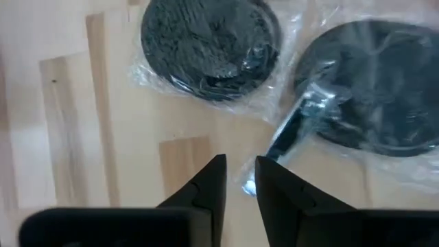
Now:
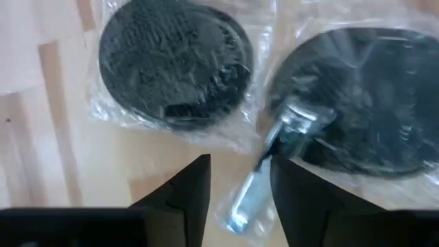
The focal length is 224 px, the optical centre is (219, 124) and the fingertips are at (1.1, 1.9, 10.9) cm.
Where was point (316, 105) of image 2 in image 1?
[334, 85]
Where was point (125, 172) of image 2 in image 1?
[158, 137]
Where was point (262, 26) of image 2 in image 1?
[292, 13]
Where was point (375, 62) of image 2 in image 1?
[390, 52]
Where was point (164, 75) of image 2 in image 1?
[200, 50]
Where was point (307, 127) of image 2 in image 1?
[325, 103]
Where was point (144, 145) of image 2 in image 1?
[176, 112]
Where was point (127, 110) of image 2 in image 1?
[163, 79]
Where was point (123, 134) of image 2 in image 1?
[159, 100]
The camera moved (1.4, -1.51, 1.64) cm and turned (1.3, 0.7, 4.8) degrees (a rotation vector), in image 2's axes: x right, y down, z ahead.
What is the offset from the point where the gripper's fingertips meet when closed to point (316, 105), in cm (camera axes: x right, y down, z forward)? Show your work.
Same point in image 1: (334, 85)
Lens distortion: small
With the camera's turn undone = (334, 85) rotated by (-1.3, -0.7, -4.8) degrees = (327, 81)
Shift in y = 81 - 105 = -24 px
Pixels from centre = 81 - 124 = -43 px
Depth = (focal length * move down - pixels from centre * move ahead) / shift = (224 * (-1.51) - (-43) * 1.64) / (-24) = (-338.24 - (-70.52)) / (-24) = -267.72 / (-24) = 11.2 cm
Right of the camera = (x - centre x) * depth / focal length = (316 - 219) * 11.2 / 224 = 4.8 cm
Down from the camera = (y - centre y) * depth / focal length = (105 - 124) * 11.2 / 224 = -0.9 cm
Offset = (right, down, depth) - fingertips = (4.8, -0.9, 11.2) - (1.1, 1.9, 10.9) = (3.7, -2.8, 0.3) cm
Would the fingertips close on that exact spot? no
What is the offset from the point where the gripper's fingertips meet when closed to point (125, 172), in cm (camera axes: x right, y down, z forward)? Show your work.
Same point in image 1: (158, 137)
Lens distortion: small
With the camera's turn undone = (158, 137) rotated by (-1.3, -0.7, -4.8) degrees = (156, 147)
Shift in x = 156 - 125 = 31 px
Pixels from centre = 156 - 219 = -63 px
Depth = (focal length * move right - pixels from centre * move ahead) / shift = (224 * 1.4 - (-63) * 1.64) / 31 = (313.6 - (-103.32)) / 31 = 416.92 / 31 = 13.4 cm
Right of the camera = (x - centre x) * depth / focal length = (125 - 219) * 13.4 / 224 = -5.6 cm
Down from the camera = (y - centre y) * depth / focal length = (172 - 124) * 13.4 / 224 = 2.9 cm
Offset = (right, down, depth) - fingertips = (-5.6, 2.9, 13.4) - (1.1, 1.9, 10.9) = (-6.7, 1.0, 2.5) cm
Would the fingertips close on that exact spot? no
